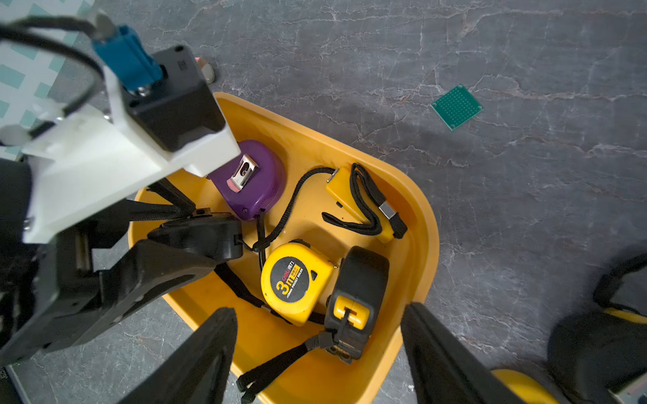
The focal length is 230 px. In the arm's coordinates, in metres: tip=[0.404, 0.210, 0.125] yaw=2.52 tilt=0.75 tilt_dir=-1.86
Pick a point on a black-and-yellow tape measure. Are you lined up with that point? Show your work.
Black-and-yellow tape measure: pixel (356, 297)
Going straight down, the gripper lands at: (344, 300)
Offset right in the image ~ 0.008 m
Offset up in the image ~ 0.002 m
Image right, in the arm's axes = (cos(yaw), sin(yaw)) = (cos(2.52), sin(2.52)) = (-0.813, 0.582)
Image up, in the arm's axes = (-sin(yaw), cos(yaw)) = (-0.582, -0.813)
Move = offset right * image right + offset up * image up = 0.008 * (-0.813, 0.582) + 0.002 * (-0.582, -0.813) = (-0.008, 0.003) m
Target = tip + move = (0.404, 0.210) + (-0.008, 0.003) = (0.396, 0.213) m
Distance to move = sqrt((-0.008)**2 + 0.003**2) = 0.009 m
Lined up (within 0.02 m)? 0.009 < 0.02, so yes
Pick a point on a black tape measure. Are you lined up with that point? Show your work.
Black tape measure: pixel (200, 234)
Going straight down, the gripper lands at: (344, 300)
Offset right in the image ~ -0.129 m
Offset up in the image ~ 0.041 m
Image right, in the arm's axes = (cos(yaw), sin(yaw)) = (cos(2.52), sin(2.52)) = (-0.813, 0.582)
Image up, in the arm's axes = (-sin(yaw), cos(yaw)) = (-0.582, -0.813)
Move = offset right * image right + offset up * image up = -0.129 * (-0.813, 0.582) + 0.041 * (-0.582, -0.813) = (0.081, -0.108) m
Target = tip + move = (0.404, 0.210) + (0.081, -0.108) = (0.485, 0.102) m
Distance to move = sqrt(0.081**2 + (-0.108)**2) = 0.135 m
Lined up (within 0.02 m)? 0.135 >= 0.02, so no
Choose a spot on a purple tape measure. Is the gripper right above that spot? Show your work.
Purple tape measure: pixel (251, 181)
Going straight down, the gripper lands at: (344, 300)
Offset right in the image ~ -0.095 m
Offset up in the image ~ 0.090 m
Image right, in the arm's axes = (cos(yaw), sin(yaw)) = (cos(2.52), sin(2.52)) = (-0.813, 0.582)
Image up, in the arm's axes = (-sin(yaw), cos(yaw)) = (-0.582, -0.813)
Move = offset right * image right + offset up * image up = -0.095 * (-0.813, 0.582) + 0.090 * (-0.582, -0.813) = (0.025, -0.128) m
Target = tip + move = (0.404, 0.210) + (0.025, -0.128) = (0.429, 0.082) m
Distance to move = sqrt(0.025**2 + (-0.128)**2) = 0.130 m
Lined up (within 0.02 m)? 0.130 >= 0.02, so no
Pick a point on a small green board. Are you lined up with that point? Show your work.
Small green board: pixel (457, 106)
Going straight down, the gripper lands at: (344, 300)
Offset right in the image ~ 0.094 m
Offset up in the image ~ 0.147 m
Image right, in the arm's axes = (cos(yaw), sin(yaw)) = (cos(2.52), sin(2.52)) = (-0.813, 0.582)
Image up, in the arm's axes = (-sin(yaw), cos(yaw)) = (-0.582, -0.813)
Move = offset right * image right + offset up * image up = 0.094 * (-0.813, 0.582) + 0.147 * (-0.582, -0.813) = (-0.162, -0.065) m
Target = tip + move = (0.404, 0.210) + (-0.162, -0.065) = (0.242, 0.145) m
Distance to move = sqrt((-0.162)**2 + (-0.065)**2) = 0.175 m
Lined up (within 0.02 m)? 0.175 >= 0.02, so no
